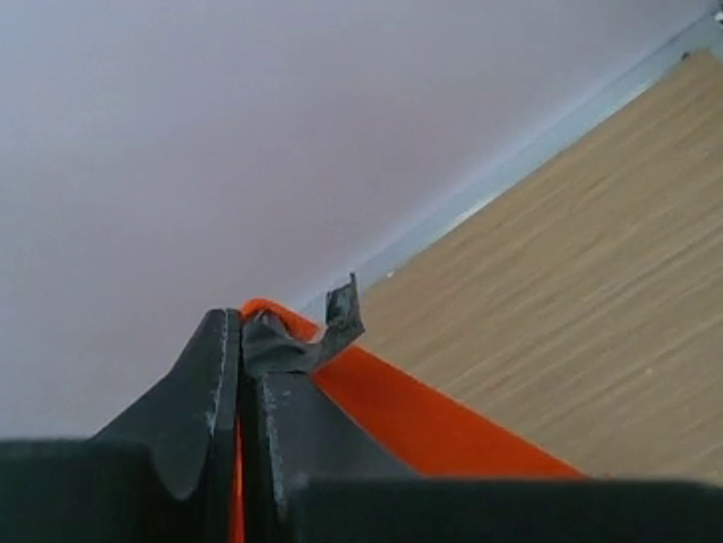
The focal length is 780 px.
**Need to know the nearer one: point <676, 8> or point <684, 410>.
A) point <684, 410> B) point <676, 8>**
A) point <684, 410>

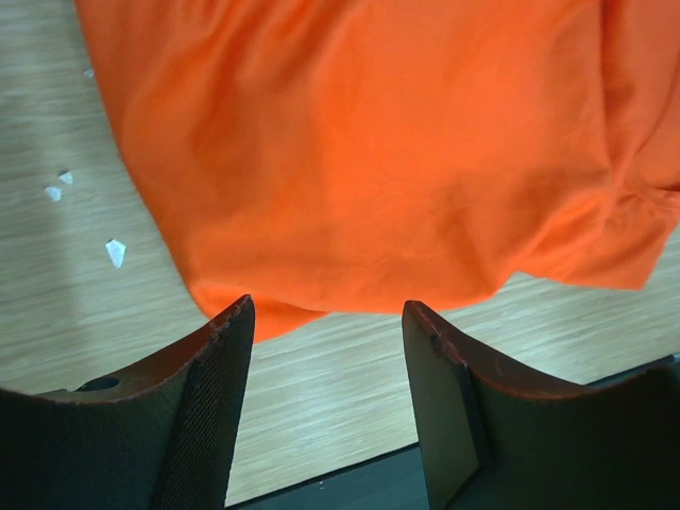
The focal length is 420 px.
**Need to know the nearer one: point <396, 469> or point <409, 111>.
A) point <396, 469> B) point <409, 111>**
B) point <409, 111>

